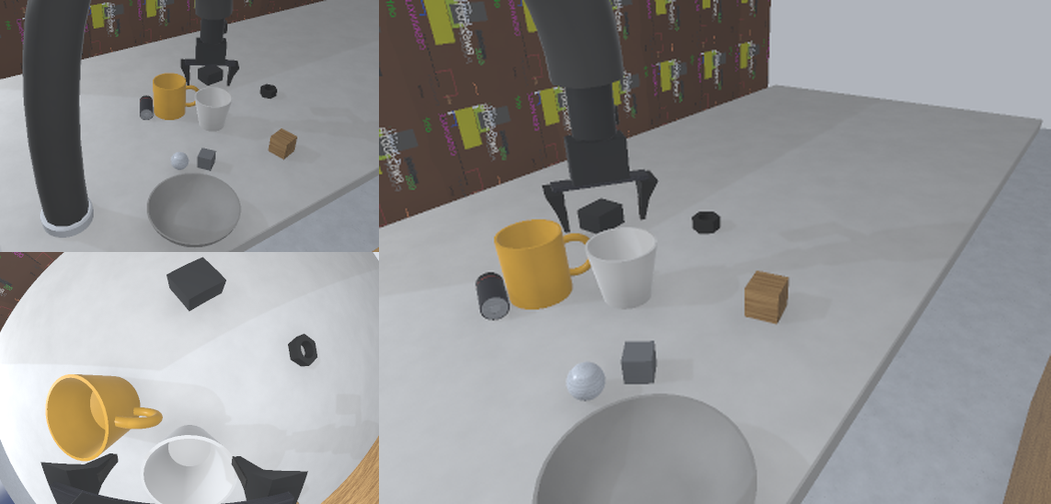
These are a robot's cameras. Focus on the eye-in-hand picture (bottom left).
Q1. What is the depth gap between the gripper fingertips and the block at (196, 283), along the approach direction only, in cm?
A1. 5.8 cm.

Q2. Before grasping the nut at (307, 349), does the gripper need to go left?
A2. No.

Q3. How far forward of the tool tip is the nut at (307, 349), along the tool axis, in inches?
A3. 3.1 in.

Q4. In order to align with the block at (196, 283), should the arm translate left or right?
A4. Right.

